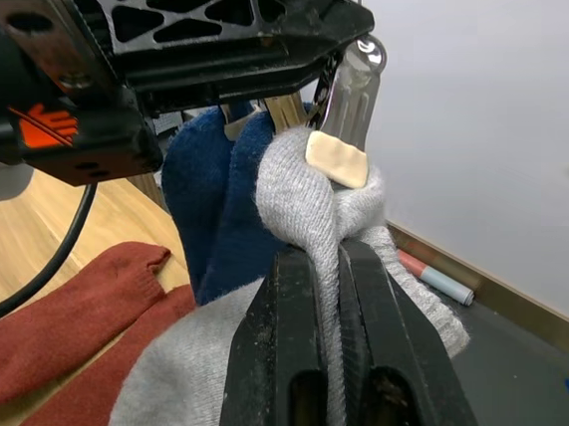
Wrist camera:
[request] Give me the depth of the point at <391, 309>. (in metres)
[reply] The depth is 0.069 m.
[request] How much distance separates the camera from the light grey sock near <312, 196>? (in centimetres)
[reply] Roughly 9.1 cm from the viewpoint.
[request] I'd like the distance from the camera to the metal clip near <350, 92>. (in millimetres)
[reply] About 112 mm from the camera.
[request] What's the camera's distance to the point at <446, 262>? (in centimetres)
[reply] I'd say 112.2 cm.
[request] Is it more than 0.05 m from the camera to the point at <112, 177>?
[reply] yes
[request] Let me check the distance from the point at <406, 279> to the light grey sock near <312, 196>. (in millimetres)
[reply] About 34 mm.
